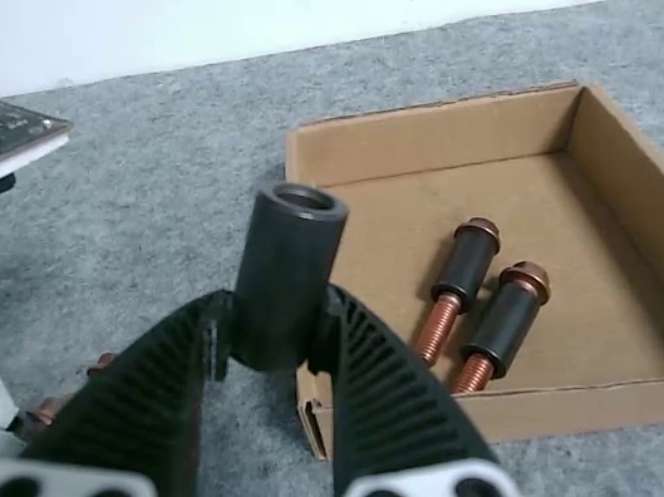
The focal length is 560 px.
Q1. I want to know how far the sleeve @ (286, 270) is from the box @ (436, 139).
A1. I'd say 20.6 centimetres.

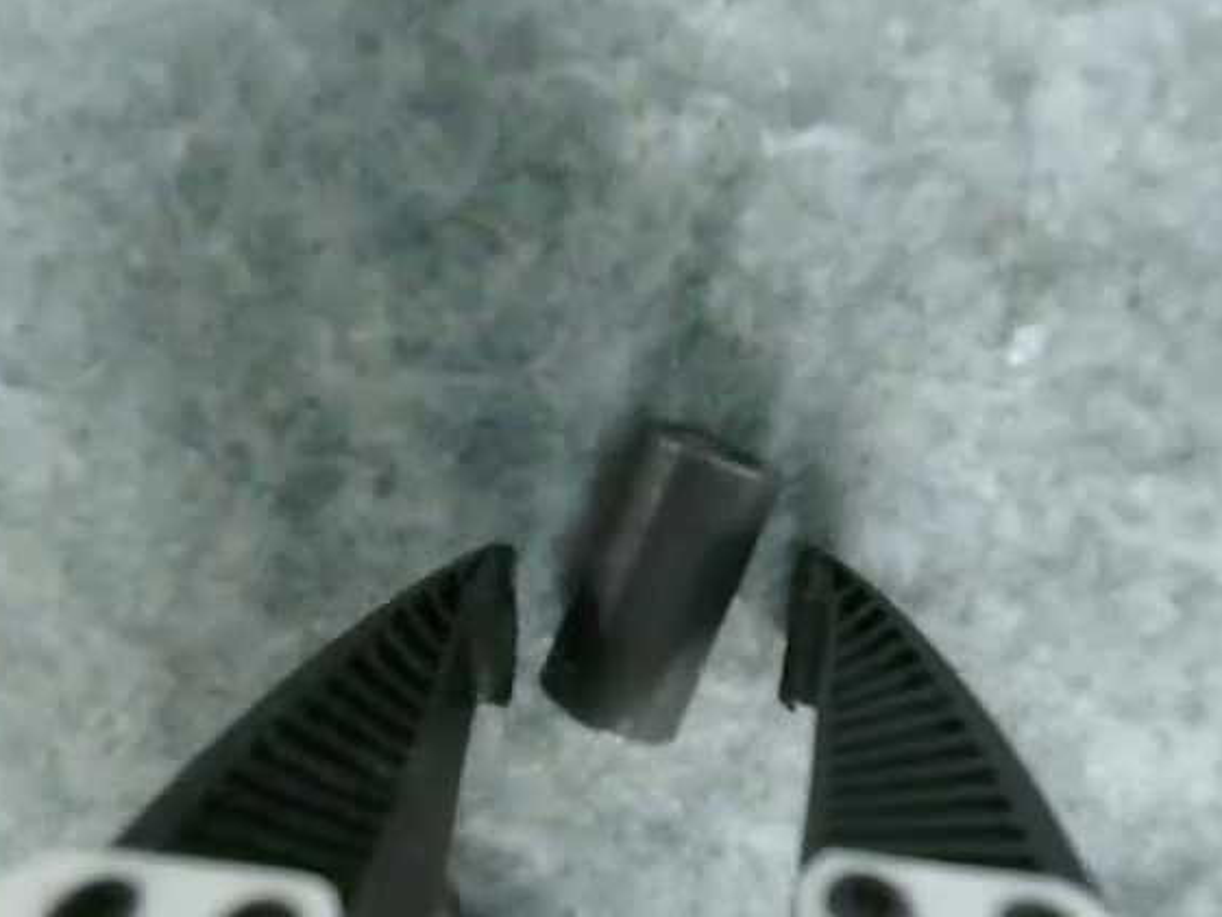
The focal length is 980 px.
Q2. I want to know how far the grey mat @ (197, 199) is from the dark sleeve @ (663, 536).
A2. I'd say 7.5 centimetres.

